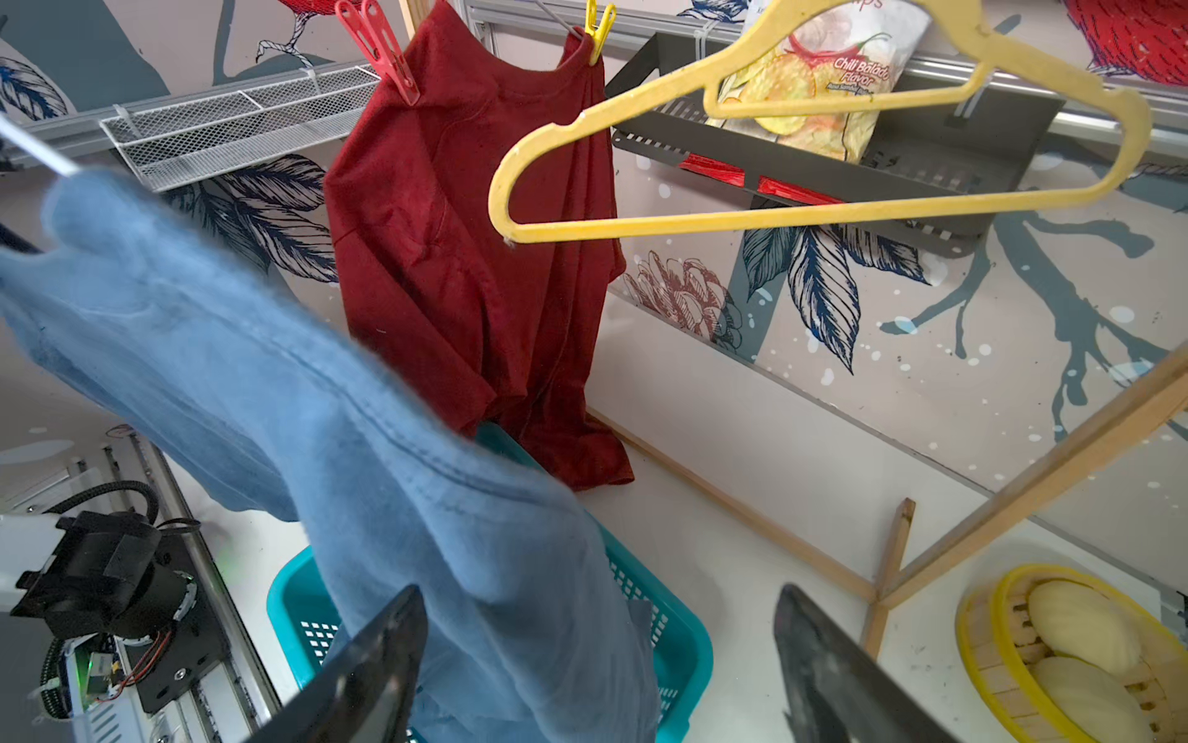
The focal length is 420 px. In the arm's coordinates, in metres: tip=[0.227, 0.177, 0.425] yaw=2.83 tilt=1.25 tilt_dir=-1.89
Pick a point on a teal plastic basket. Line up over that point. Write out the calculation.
Teal plastic basket: pixel (302, 612)
Spot straight below the gripper: below the image
Gap right in the image ≈ -0.275 m
Gap up in the image ≈ 0.093 m
Image right, in the arm's axes = (cos(yaw), sin(yaw)) = (cos(2.83), sin(2.83)) = (-0.952, 0.307)
Image up, in the arm's axes = (-sin(yaw), cos(yaw)) = (-0.307, -0.952)
Move = gap right * image right + gap up * image up = -0.275 * (-0.952, 0.307) + 0.093 * (-0.307, -0.952) = (0.233, -0.173) m
Goal = tip + move = (0.227, 0.177) + (0.233, -0.173) = (0.460, 0.004) m
Length of the move = sqrt(0.233^2 + (-0.173)^2) = 0.290 m
Lined up already (within 0.02 m)? 0.290 >= 0.02, so no
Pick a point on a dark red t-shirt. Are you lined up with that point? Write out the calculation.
Dark red t-shirt: pixel (476, 316)
Spot straight below the gripper: below the image
Gap right in the image ≈ -0.103 m
Gap up in the image ≈ 0.254 m
Image right, in the arm's axes = (cos(yaw), sin(yaw)) = (cos(2.83), sin(2.83)) = (-0.952, 0.307)
Image up, in the arm's axes = (-sin(yaw), cos(yaw)) = (-0.307, -0.952)
Move = gap right * image right + gap up * image up = -0.103 * (-0.952, 0.307) + 0.254 * (-0.307, -0.952) = (0.020, -0.273) m
Goal = tip + move = (0.227, 0.177) + (0.020, -0.273) = (0.247, -0.096) m
Length of the move = sqrt(0.020^2 + (-0.273)^2) = 0.274 m
Lined up (within 0.02 m)? 0.274 >= 0.02, so no
